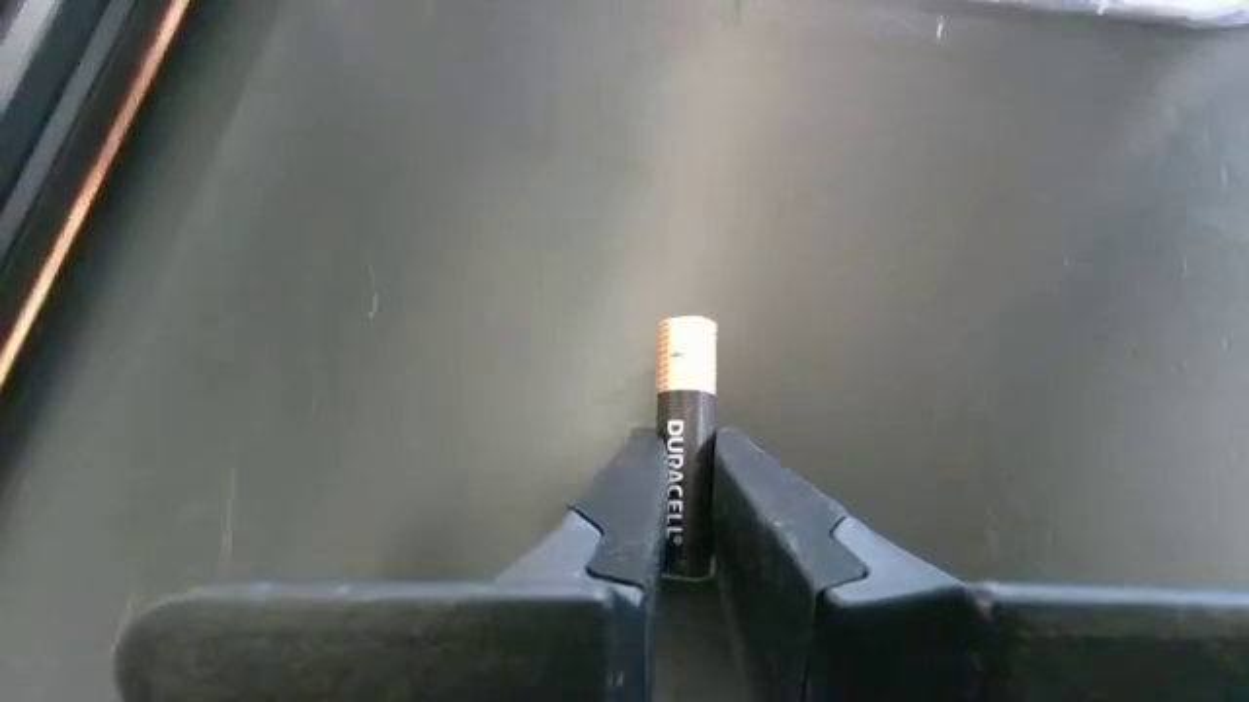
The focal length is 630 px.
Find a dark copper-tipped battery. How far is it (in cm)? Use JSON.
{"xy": [687, 332], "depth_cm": 11.0}
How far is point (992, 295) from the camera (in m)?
0.117
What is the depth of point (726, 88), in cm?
12.8
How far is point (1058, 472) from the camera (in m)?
0.111
